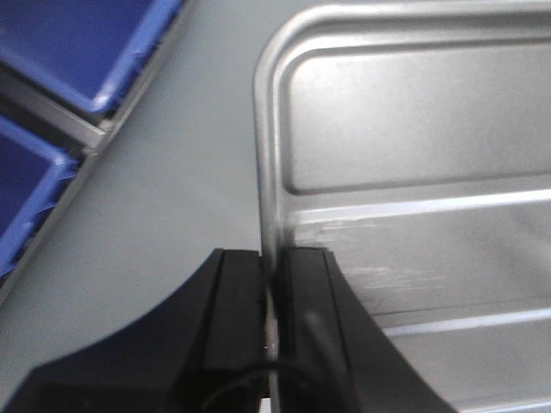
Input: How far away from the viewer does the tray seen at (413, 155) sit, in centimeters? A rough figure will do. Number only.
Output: 12
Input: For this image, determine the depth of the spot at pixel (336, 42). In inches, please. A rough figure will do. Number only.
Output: 4
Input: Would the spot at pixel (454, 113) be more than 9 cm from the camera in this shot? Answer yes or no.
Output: Yes
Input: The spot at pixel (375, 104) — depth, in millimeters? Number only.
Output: 116
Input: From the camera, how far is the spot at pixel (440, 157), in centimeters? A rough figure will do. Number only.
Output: 13
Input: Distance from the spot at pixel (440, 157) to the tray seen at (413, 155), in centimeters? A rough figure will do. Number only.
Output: 1
